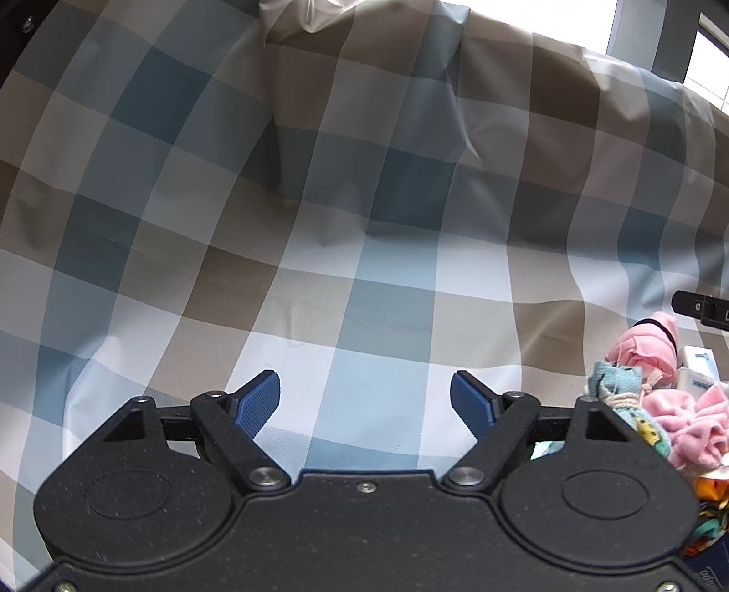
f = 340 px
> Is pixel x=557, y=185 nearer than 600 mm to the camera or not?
yes
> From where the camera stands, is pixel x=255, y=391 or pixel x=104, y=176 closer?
pixel x=255, y=391
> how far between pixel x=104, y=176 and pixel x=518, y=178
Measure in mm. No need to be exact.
344 mm
